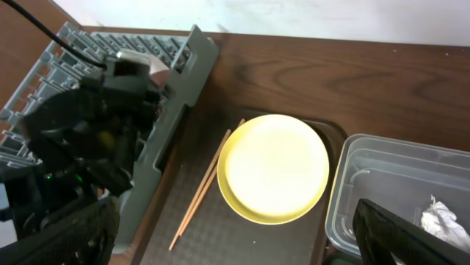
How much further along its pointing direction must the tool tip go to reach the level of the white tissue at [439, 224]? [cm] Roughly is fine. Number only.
15
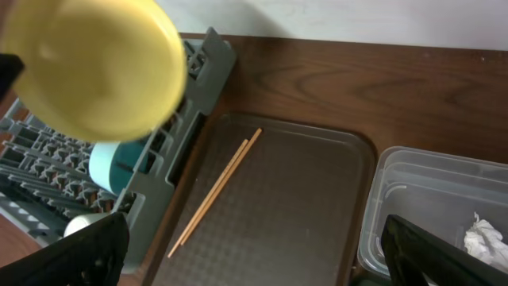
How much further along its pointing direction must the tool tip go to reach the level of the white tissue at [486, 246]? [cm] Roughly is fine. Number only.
14
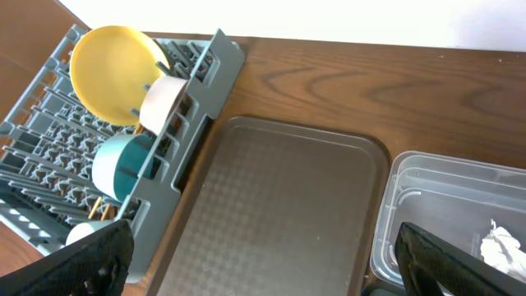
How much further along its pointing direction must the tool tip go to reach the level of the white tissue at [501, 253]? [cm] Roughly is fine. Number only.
14
